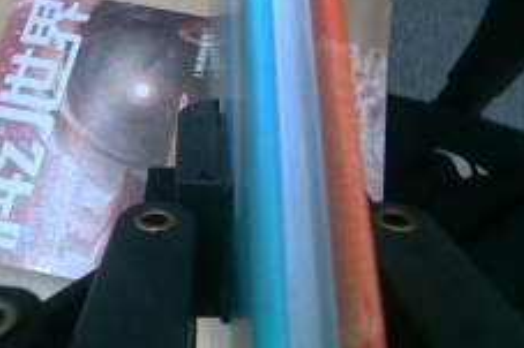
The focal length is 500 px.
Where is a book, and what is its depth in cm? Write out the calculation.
Position in the image: (98, 72)
Opposite edges: (25, 268), (127, 4)
Size in the image = sqrt((127 - 25)**2 + (268 - 4)**2) = 283 px
Physical size ~ 18.4 cm
Depth = focal length * physical size / size in the image = 500 * 18.4 / 283 = 32.5 cm
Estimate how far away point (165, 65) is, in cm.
33.2
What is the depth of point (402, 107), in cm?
49.4
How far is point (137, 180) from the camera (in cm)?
30.1
